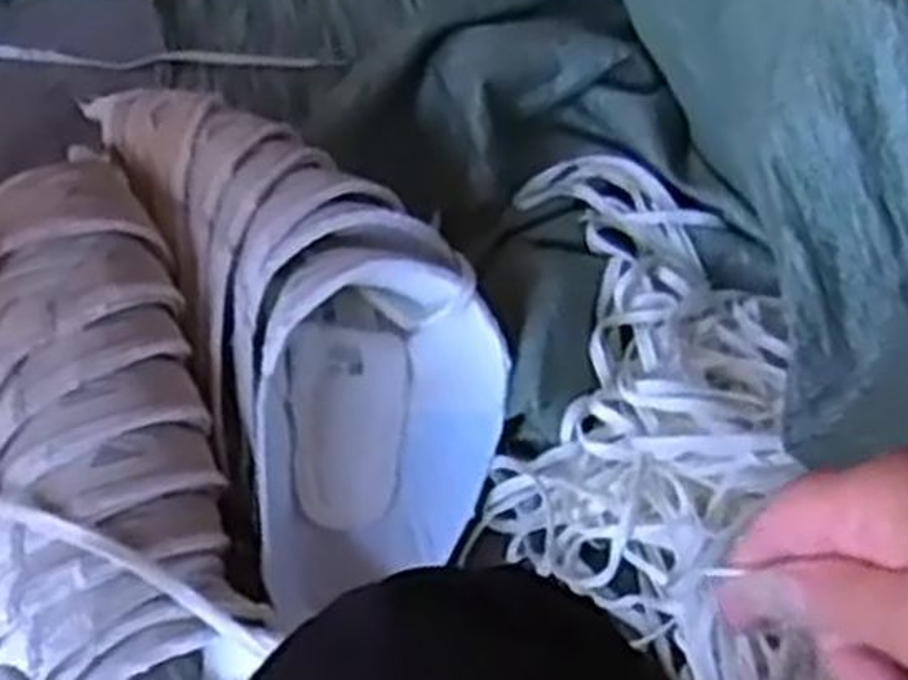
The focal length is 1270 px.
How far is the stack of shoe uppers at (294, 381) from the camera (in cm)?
79.8
